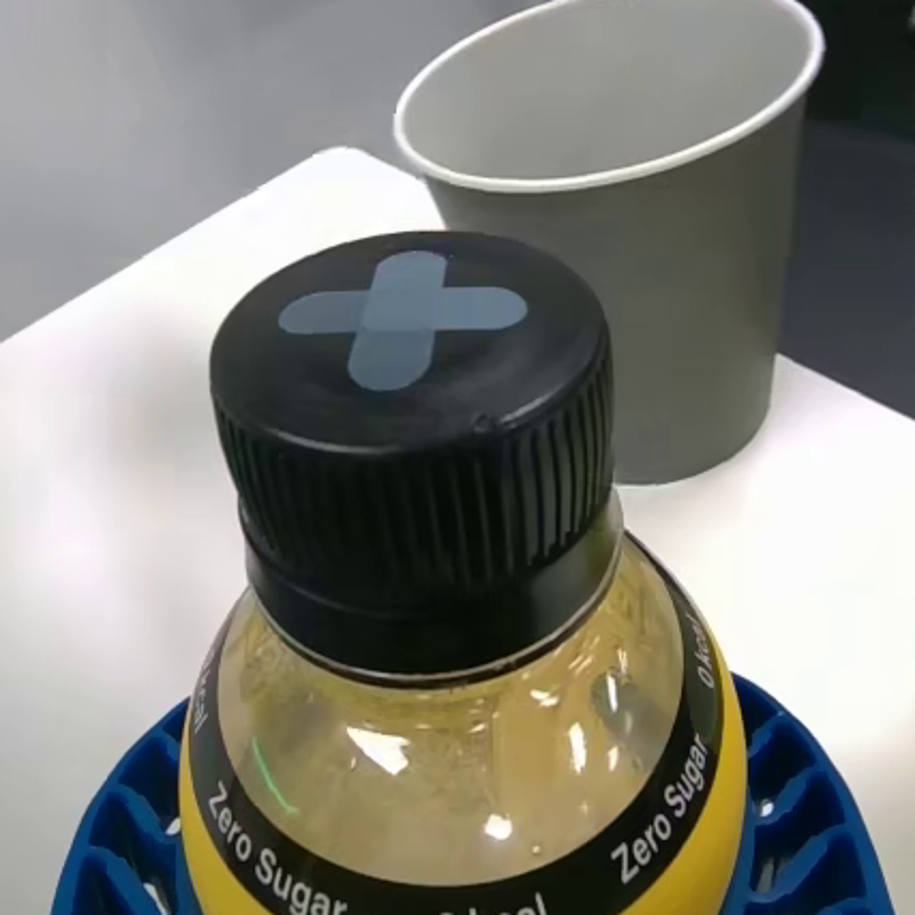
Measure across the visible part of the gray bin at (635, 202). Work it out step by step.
Actual size ≈ 23.2 cm
Edge pixels: (551, 3), (777, 339)
Apparent size = √((777 − 551)² + (339 − 3)²) = 405 px
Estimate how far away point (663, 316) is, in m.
0.407
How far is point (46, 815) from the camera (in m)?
0.455
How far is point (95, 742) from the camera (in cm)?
48.3
